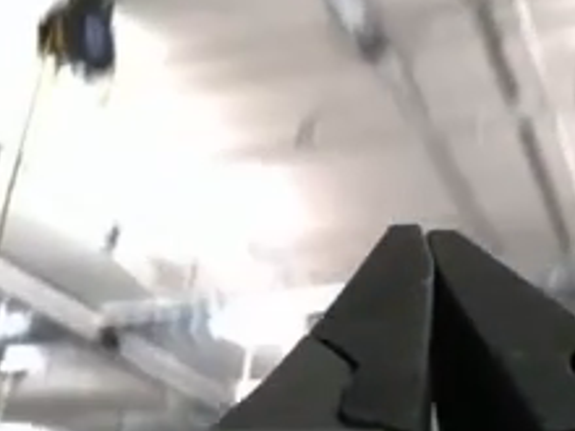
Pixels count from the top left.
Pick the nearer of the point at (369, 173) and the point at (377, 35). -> the point at (377, 35)
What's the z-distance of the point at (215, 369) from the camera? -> 495 cm
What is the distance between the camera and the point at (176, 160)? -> 362 cm
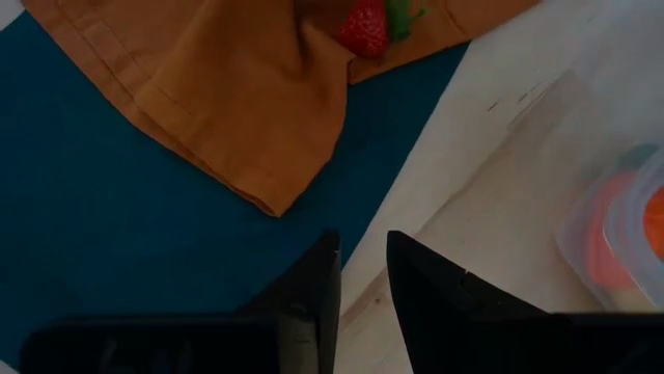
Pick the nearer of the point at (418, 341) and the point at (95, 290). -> the point at (418, 341)
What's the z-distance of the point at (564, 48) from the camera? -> 25 cm
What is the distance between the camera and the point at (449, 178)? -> 21 cm
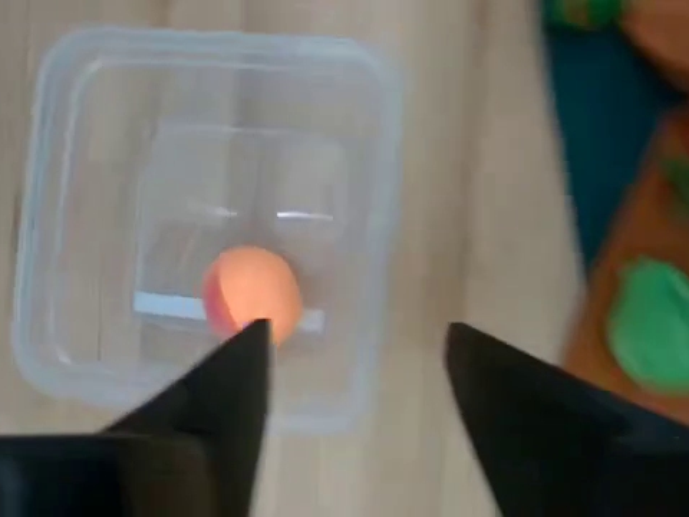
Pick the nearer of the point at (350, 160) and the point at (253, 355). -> the point at (253, 355)
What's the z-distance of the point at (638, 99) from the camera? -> 26 cm
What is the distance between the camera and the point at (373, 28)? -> 27 cm
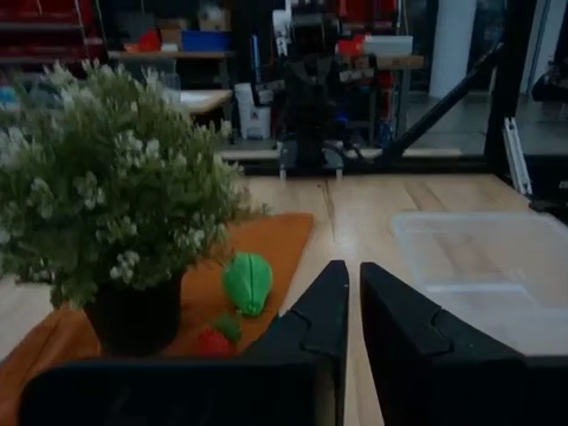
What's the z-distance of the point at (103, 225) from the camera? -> 23 cm
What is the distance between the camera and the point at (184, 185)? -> 25 cm
